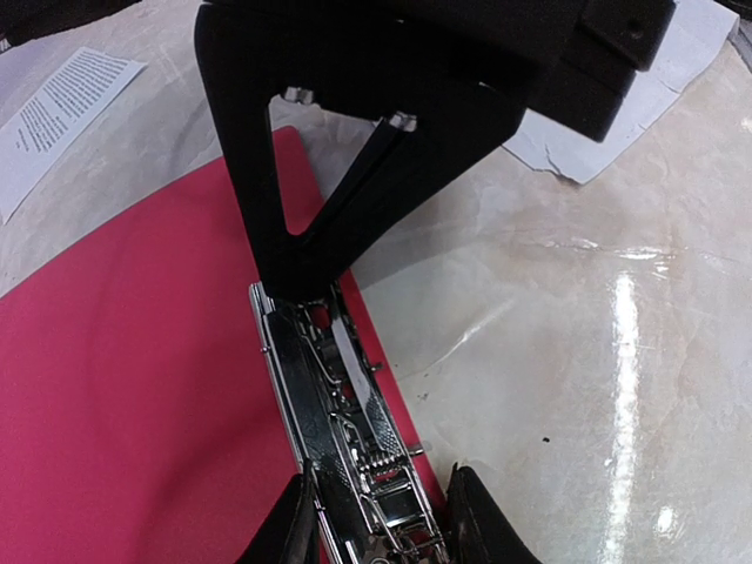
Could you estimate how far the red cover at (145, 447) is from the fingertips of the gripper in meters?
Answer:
Approx. 0.079 m.
